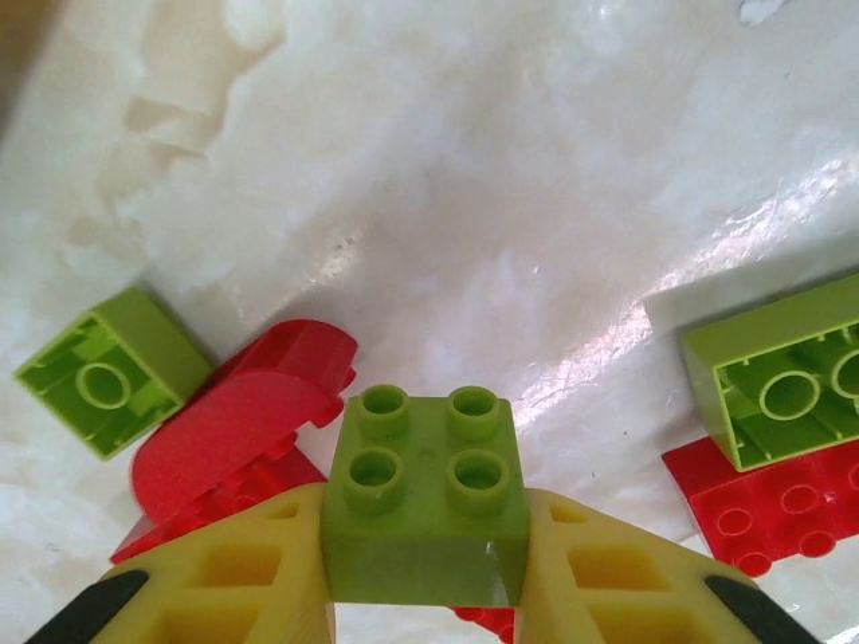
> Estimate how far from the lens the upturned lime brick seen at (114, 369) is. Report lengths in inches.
5 inches.
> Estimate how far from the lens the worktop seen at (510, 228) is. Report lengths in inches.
5 inches.
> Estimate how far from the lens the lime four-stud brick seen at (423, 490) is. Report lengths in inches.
3 inches.
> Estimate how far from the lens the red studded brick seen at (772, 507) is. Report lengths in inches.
5 inches.
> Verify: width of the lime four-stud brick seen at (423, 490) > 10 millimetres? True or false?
true
